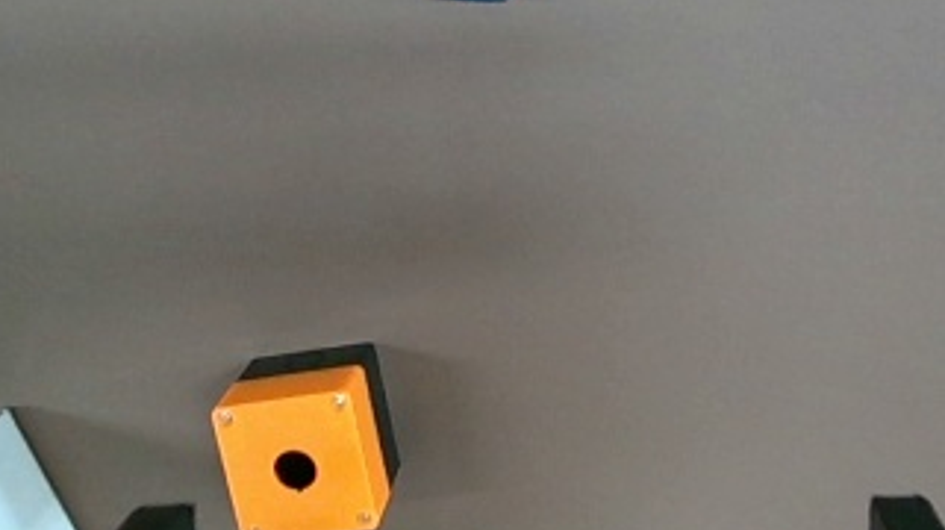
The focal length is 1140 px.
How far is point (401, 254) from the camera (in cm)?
61.7
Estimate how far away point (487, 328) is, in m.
0.625
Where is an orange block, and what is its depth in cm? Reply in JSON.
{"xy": [304, 437], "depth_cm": 57.2}
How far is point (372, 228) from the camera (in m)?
0.615
